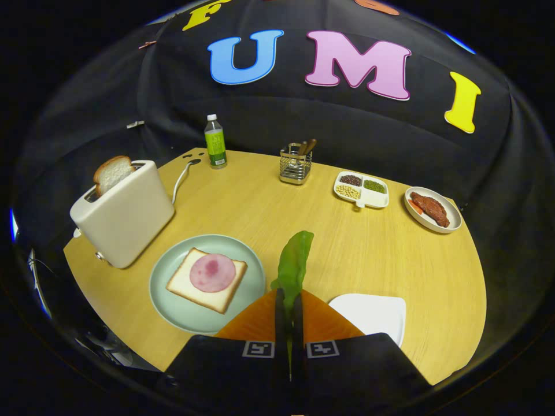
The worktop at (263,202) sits 483 mm from the camera.
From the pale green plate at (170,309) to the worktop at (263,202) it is 353 mm.
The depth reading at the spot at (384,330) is 198 mm.
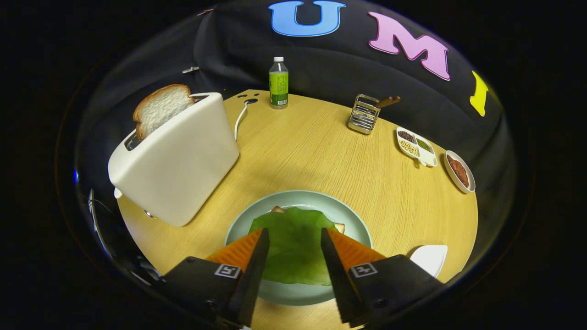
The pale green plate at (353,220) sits 206 mm from the camera.
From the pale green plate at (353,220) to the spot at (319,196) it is 68 mm.
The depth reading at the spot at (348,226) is 209 mm.
